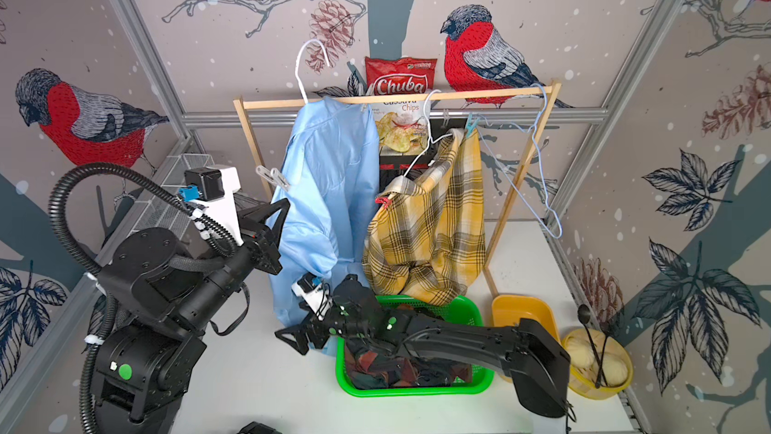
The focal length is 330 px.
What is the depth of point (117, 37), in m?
0.741
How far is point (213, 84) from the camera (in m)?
0.896
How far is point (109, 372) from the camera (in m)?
0.326
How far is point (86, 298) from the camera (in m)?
0.610
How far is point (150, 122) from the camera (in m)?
0.851
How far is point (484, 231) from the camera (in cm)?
99.4
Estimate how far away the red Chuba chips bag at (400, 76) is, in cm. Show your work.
Edge pixels: (400, 56), (400, 95)
Physical size ~ 10.1 cm
Size in the image = 95 - 56 = 39 px
Depth = focal length * physical size / size in the image = 330 * 10.1 / 39 = 85.5 cm
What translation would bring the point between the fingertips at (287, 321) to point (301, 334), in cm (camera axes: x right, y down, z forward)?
5.0, 0.7, -8.9
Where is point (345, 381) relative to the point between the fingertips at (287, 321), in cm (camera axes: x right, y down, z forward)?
12.1, 15.5, 5.8
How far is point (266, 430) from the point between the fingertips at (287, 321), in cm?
21.8
